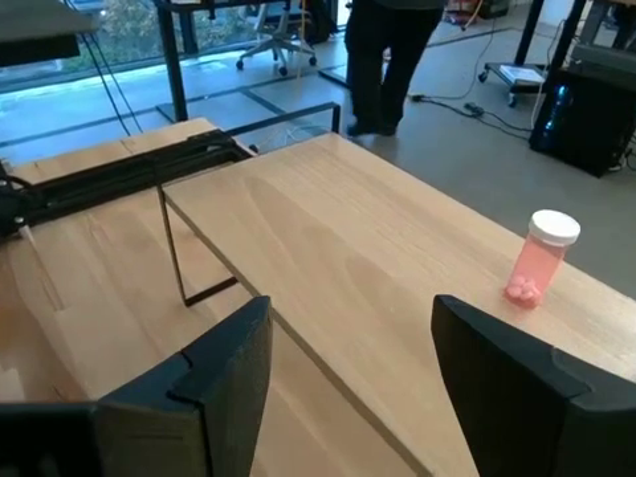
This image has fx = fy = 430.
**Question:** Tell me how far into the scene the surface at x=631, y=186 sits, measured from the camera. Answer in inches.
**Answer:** 90 inches

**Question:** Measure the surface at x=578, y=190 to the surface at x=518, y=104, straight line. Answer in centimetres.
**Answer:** 115 centimetres

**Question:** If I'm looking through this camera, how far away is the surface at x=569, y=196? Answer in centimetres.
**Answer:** 219 centimetres

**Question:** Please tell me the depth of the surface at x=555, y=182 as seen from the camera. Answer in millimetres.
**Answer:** 2288 millimetres

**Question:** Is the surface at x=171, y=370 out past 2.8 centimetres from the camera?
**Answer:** Yes

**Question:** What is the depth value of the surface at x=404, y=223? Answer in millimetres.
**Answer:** 345 millimetres

